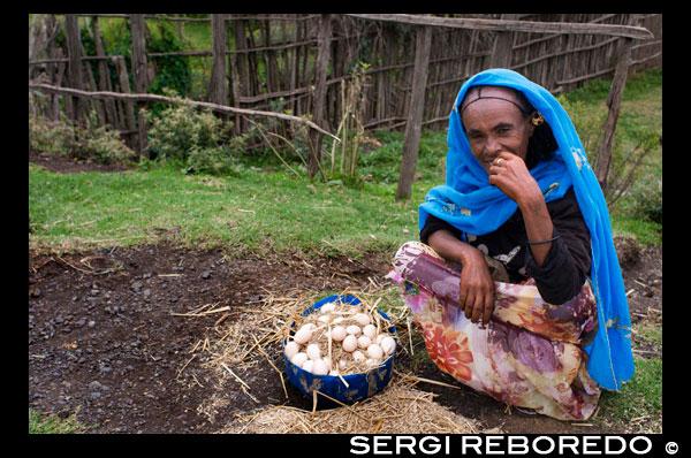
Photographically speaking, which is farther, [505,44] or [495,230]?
[505,44]

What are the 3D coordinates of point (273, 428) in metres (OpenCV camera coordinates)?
(-0.33, 0.92, 2.49)

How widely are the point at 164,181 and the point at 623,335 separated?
16.3ft

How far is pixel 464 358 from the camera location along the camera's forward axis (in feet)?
8.55

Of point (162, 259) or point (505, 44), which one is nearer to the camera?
point (162, 259)

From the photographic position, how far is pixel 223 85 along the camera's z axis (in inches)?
297

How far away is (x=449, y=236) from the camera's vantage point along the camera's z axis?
2635 mm

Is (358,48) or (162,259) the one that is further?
(358,48)

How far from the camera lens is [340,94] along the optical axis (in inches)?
357

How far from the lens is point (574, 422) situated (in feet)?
8.32

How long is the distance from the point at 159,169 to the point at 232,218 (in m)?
2.38

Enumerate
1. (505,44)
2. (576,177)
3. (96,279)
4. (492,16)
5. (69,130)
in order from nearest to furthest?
(576,177), (96,279), (505,44), (69,130), (492,16)

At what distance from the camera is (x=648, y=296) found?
458 centimetres

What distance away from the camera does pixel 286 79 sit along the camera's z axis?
8703 mm

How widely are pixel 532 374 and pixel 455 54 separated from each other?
9.04 meters

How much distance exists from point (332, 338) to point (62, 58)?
7917 mm

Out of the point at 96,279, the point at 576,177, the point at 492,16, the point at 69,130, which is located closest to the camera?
the point at 576,177

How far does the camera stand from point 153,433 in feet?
8.51

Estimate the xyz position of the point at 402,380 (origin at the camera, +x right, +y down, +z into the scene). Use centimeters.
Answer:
(30, 79, 280)

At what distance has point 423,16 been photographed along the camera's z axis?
17.6 feet

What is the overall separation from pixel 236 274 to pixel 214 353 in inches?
32.8

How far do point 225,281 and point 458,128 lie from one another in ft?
6.66

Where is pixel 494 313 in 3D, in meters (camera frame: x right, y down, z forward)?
(0.67, 0.38, 2.44)
